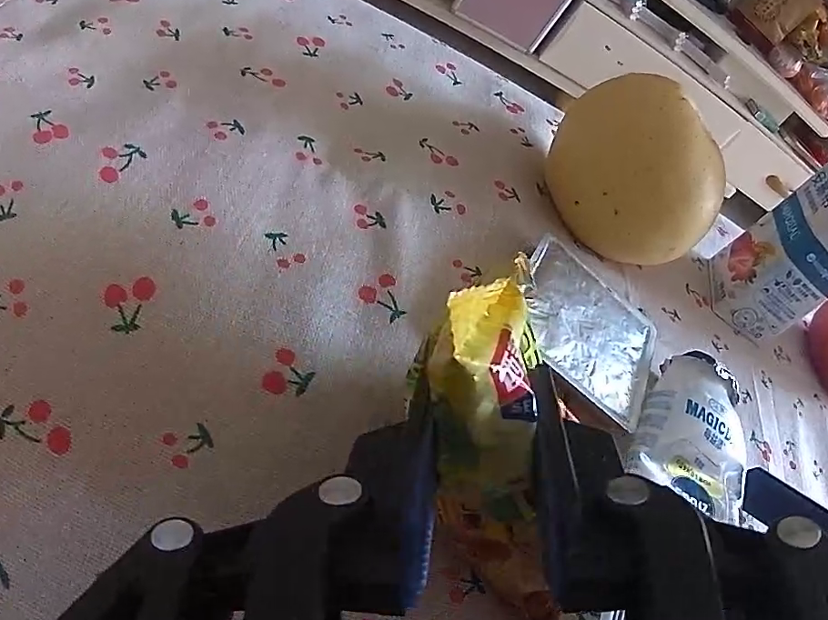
Question: Held up as a printed transparency and seen from its printed side, which side of the yellow snack wrapper would the pale round fruit @ <637, 169> be on, right or left? Answer in JSON.
Answer: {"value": "right"}

Question: If the image were flipped top-to-bottom, would the yellow snack wrapper lie to the right or left of the pale round fruit @ <637, 169>? Answer in JSON.
Answer: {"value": "left"}

Question: Suppose a person claims the pale round fruit @ <637, 169> is farther from the lens than the yellow snack wrapper. Is that person wrong or right? Answer in JSON.
Answer: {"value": "right"}

Question: If two balls were rolled at equal speed straight from the camera, one to the pale round fruit @ <637, 169> and one to the yellow snack wrapper, which object would be hit later, the yellow snack wrapper or the pale round fruit @ <637, 169>? Answer in JSON.
Answer: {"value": "the pale round fruit"}

